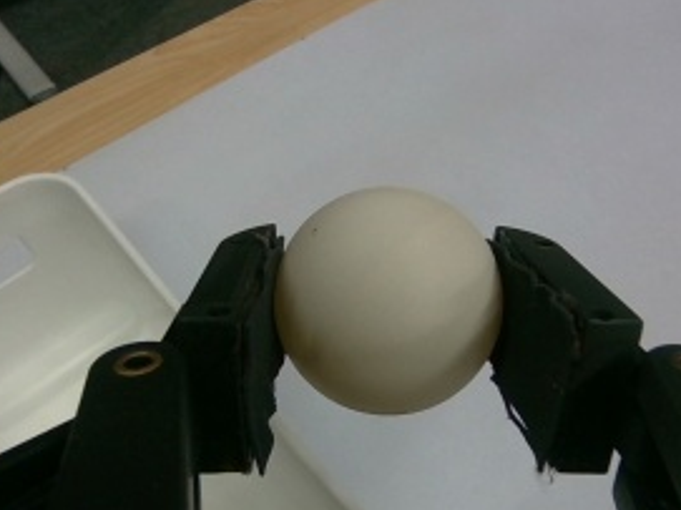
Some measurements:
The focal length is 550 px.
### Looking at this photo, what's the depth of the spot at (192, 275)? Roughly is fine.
about 30 cm

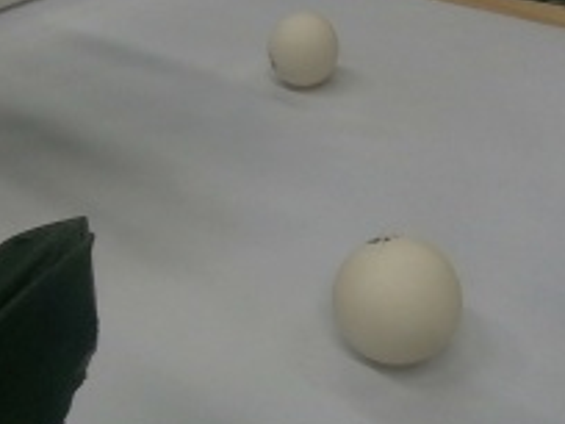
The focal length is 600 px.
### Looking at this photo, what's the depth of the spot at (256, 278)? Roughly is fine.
about 23 cm

